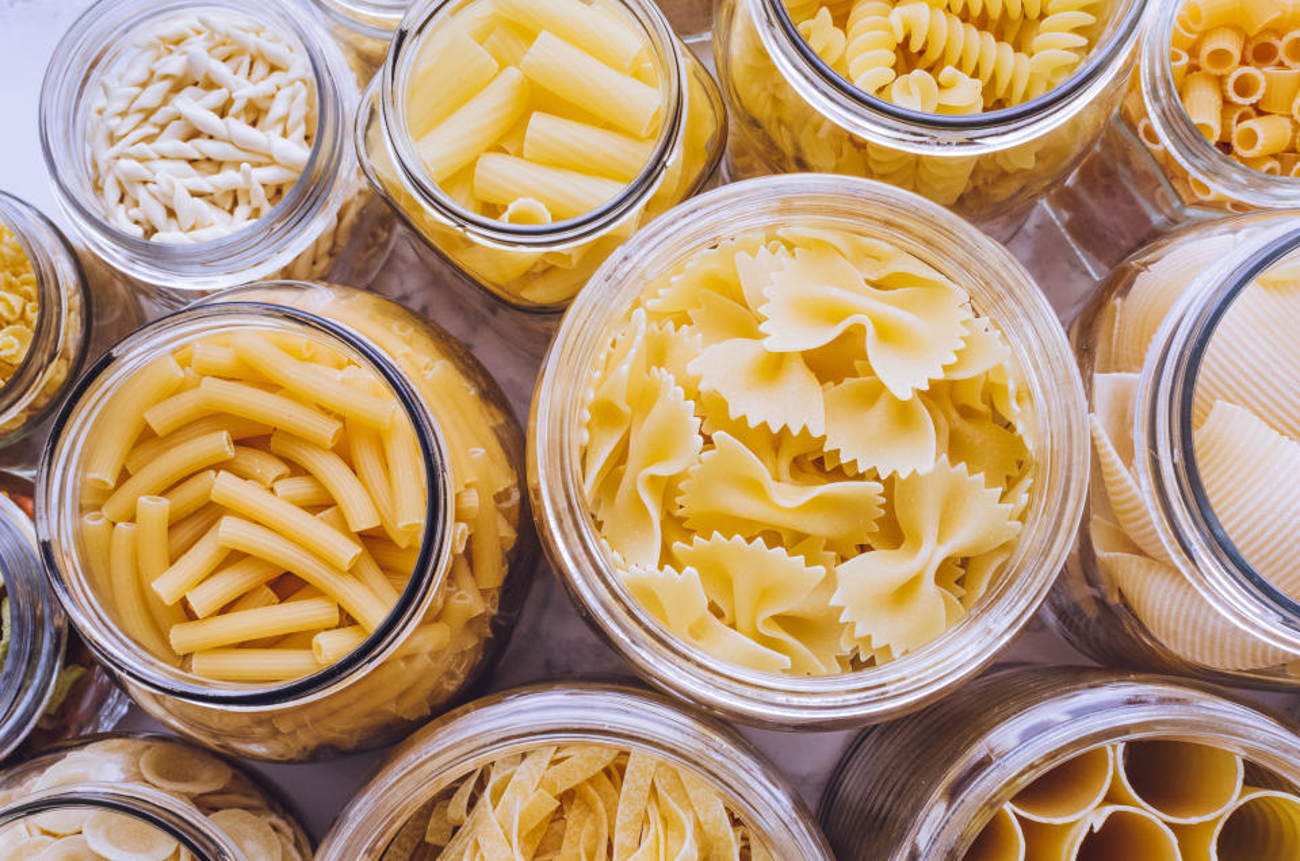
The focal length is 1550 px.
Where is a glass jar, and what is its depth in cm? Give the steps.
Location: (935, 252)
Edges: (601, 630), (1024, 272)
Apparent size = √((1024 - 601)² + (630 - 272)²) = 554 px
True size ≈ 11.0 cm
Depth = focal length · true size / apparent size = 1550 · 11.0 / 554 = 30.8 cm
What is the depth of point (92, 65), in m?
0.375
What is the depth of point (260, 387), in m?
0.324
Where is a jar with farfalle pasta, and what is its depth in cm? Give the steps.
Location: (810, 451)
Edges: (550, 548), (1066, 354)
Apparent size = √((1066 - 550)² + (548 - 354)²) = 551 px
True size ≈ 11.0 cm
Depth = focal length · true size / apparent size = 1550 · 11.0 / 551 = 30.9 cm
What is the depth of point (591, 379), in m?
0.316
